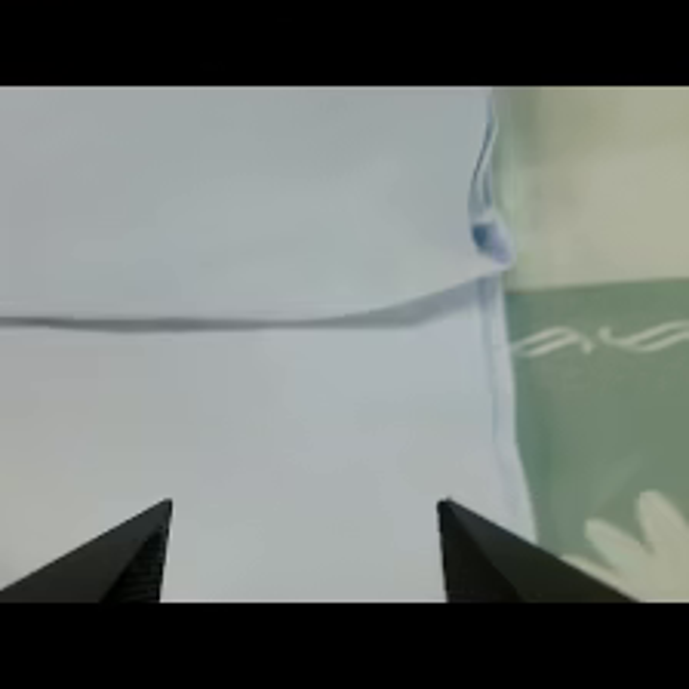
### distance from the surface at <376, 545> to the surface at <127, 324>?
About 0.154 meters

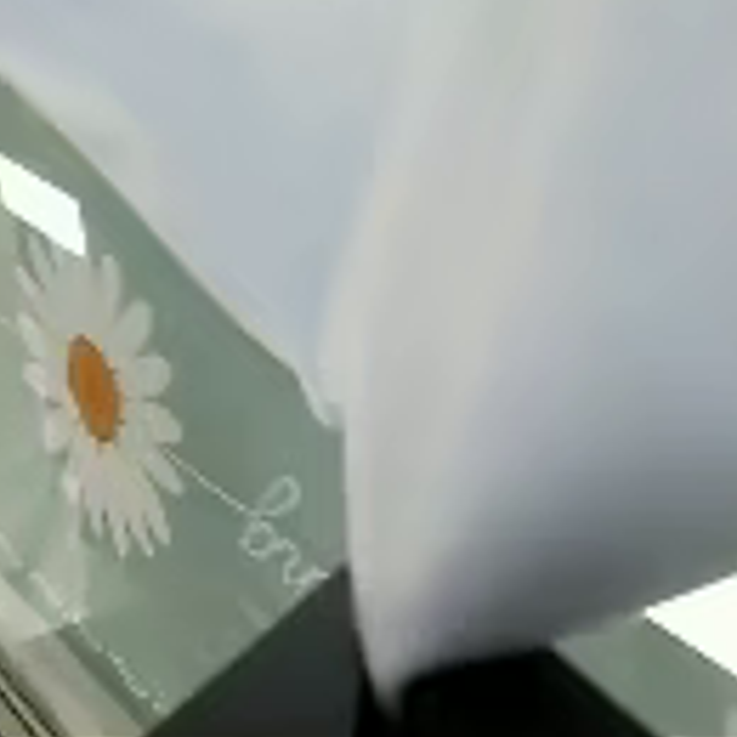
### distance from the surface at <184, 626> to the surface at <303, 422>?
About 0.133 meters

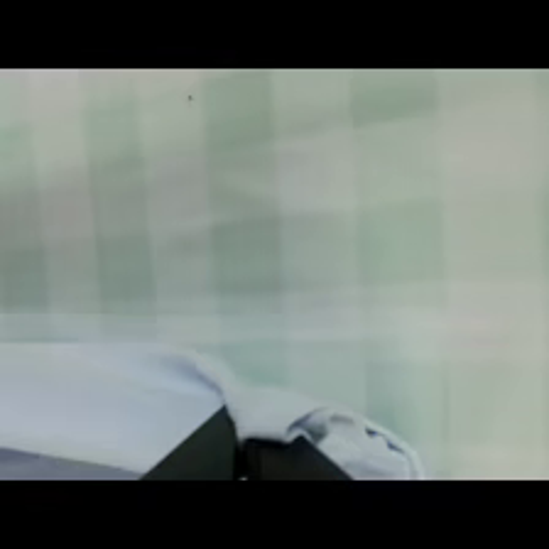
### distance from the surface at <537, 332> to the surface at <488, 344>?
About 0.021 meters

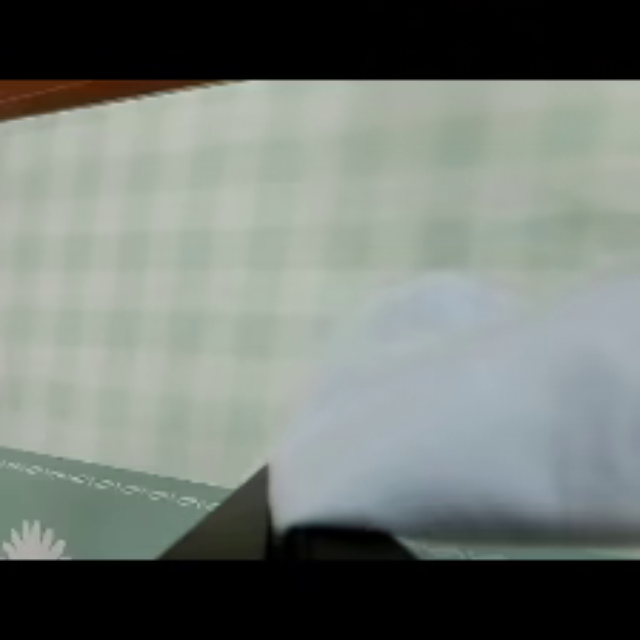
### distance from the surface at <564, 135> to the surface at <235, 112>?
About 0.291 meters

